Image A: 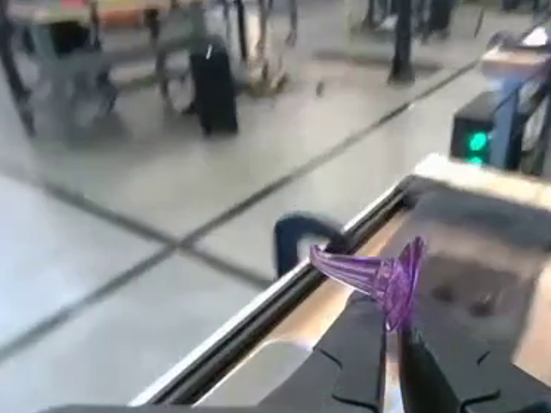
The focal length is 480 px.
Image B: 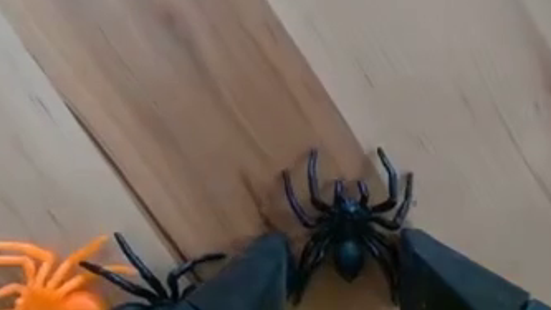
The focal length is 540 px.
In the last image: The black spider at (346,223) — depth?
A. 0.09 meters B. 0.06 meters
A

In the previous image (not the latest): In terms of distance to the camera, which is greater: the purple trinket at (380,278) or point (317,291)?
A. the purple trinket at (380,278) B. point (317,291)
B

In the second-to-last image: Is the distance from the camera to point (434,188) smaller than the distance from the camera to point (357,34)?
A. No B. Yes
B

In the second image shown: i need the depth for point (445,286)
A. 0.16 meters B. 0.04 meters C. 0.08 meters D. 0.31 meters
C

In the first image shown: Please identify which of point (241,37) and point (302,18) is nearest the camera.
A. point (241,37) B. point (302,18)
A

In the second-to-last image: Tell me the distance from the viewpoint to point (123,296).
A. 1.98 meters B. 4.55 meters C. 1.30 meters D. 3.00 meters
A

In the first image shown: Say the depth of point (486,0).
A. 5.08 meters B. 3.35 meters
A

